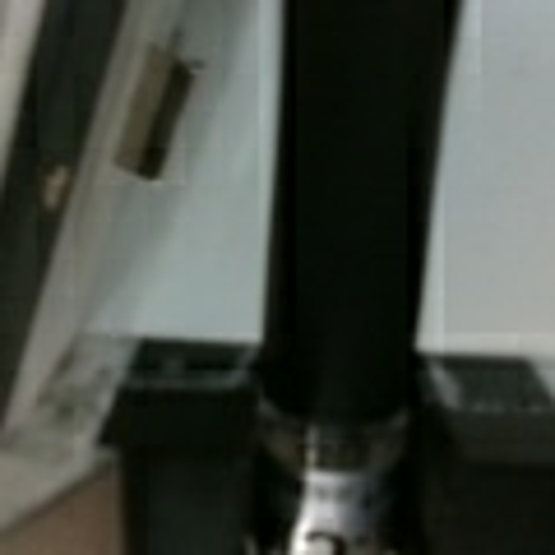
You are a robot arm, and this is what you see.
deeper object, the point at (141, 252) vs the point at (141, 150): The point at (141, 252)
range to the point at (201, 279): 10.5 inches
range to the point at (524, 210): 9.6 inches
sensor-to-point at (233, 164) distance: 9.6 inches
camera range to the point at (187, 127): 9.4 inches
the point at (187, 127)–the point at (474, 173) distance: 3.9 inches
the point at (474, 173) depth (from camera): 9.4 inches
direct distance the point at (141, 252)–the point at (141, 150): 2.6 inches
